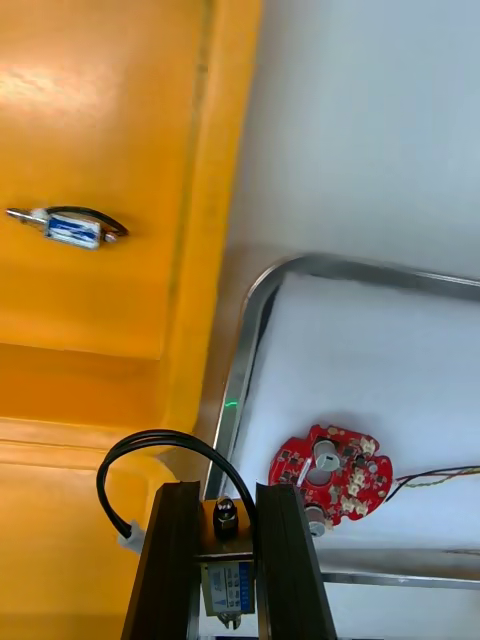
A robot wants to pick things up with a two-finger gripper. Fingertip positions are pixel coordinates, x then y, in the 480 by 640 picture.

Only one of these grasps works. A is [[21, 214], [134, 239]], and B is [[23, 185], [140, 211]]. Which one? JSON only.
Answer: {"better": "A", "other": "misses"}

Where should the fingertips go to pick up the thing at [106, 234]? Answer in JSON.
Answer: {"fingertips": [[74, 260], [83, 193]]}

